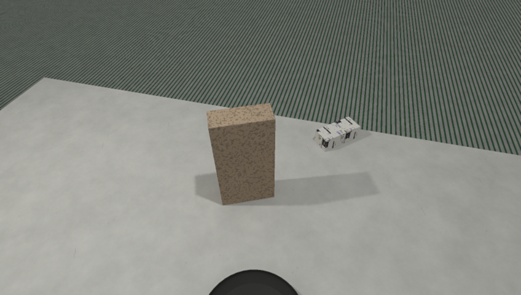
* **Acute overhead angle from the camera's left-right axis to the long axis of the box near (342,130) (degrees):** 29
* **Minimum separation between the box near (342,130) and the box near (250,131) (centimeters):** 15.4
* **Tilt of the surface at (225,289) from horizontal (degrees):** 34
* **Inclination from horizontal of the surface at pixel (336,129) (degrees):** 0
